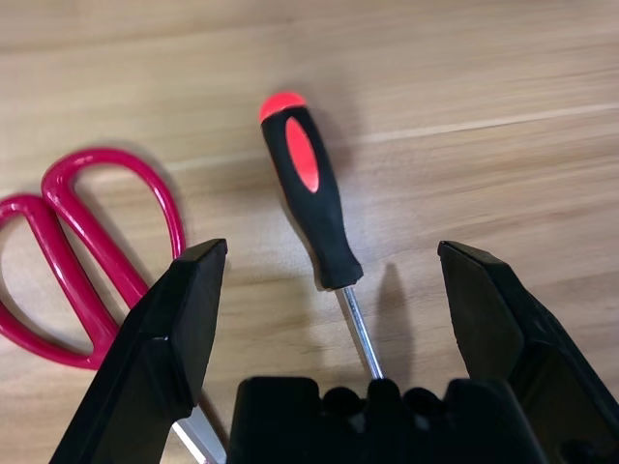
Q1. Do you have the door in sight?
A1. no

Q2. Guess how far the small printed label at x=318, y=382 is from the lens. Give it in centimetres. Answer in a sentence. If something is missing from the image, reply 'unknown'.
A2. unknown

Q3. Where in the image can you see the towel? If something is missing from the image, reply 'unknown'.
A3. unknown

Q4. Find a slim screwdriver. Give the pixel, then the depth in centimetres. If something is missing from the image, reply 'unknown'.
A4. x=312, y=198, 15.5 cm

Q5. Checking: how far is the spot at x=522, y=49 from my camera right now? Give it in centimetres. Answer in a sentence.
A5. The spot at x=522, y=49 sits 18.5 cm from the camera.

Q6. Tell me the distance between the camera and the red-handled scissors at x=103, y=254. Give it in centimetres. Answer in a sentence. If something is missing from the image, reply 'unknown'.
A6. Relative to the camera, the red-handled scissors at x=103, y=254 sit at a depth of 16.3 cm.

